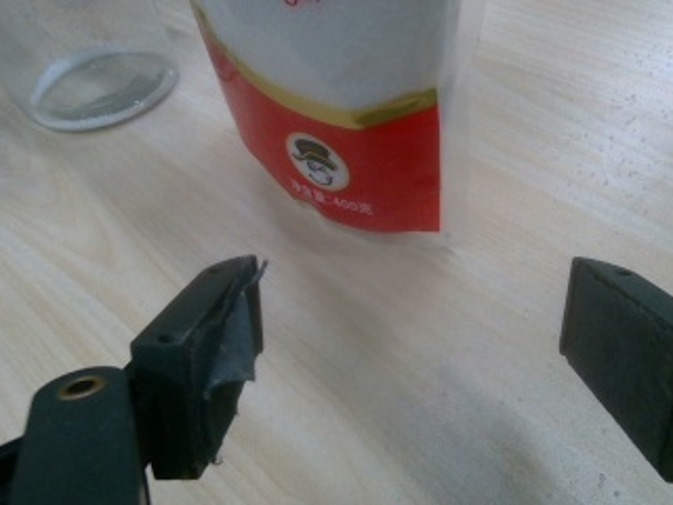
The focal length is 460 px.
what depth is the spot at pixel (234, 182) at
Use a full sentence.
The spot at pixel (234, 182) appears at a camera distance of 20.0 centimeters.
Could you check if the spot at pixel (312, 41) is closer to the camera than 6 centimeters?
no
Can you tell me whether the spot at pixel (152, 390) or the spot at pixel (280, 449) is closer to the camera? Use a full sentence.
Depth-wise, of the spot at pixel (152, 390) and the spot at pixel (280, 449), the nearer is the spot at pixel (152, 390).
